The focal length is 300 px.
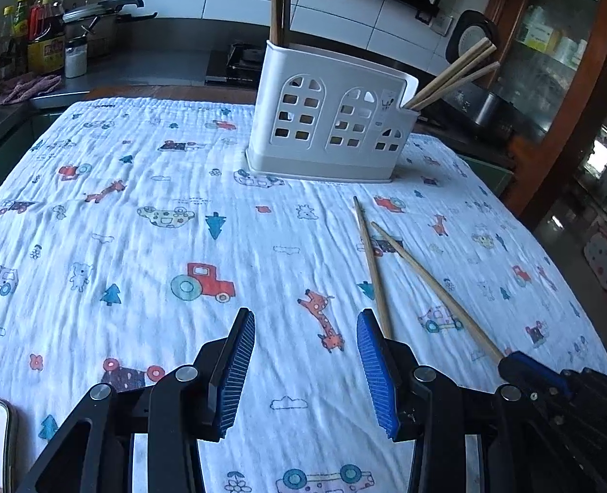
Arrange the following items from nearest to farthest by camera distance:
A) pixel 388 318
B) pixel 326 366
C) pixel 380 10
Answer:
1. pixel 326 366
2. pixel 388 318
3. pixel 380 10

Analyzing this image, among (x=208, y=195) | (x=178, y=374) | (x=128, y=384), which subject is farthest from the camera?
(x=208, y=195)

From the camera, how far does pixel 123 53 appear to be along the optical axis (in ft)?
2.303

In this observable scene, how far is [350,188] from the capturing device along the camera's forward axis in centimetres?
35.1

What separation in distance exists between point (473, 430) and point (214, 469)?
130 millimetres

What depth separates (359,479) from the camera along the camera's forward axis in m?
0.132

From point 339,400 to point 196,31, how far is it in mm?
1120

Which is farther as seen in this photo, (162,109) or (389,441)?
(162,109)

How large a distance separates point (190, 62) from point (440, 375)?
90.6 cm

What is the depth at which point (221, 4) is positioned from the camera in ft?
2.504

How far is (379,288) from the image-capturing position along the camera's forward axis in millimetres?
238

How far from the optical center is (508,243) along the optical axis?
0.366 m

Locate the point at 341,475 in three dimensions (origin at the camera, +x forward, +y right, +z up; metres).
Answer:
(0.132, 0.021, -0.130)

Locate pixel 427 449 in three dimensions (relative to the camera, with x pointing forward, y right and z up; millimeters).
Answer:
(51, 27, -45)

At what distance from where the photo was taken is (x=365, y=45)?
3.257 ft

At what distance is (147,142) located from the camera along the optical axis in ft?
1.057

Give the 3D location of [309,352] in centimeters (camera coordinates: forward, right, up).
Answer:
(18.9, 0.4, -6.9)

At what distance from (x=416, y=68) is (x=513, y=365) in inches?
52.44

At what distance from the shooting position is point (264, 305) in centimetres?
20.5

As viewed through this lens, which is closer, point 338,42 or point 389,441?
point 389,441

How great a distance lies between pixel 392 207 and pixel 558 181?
3.549 ft

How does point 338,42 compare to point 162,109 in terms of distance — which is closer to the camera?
point 162,109

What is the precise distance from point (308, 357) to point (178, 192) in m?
0.193
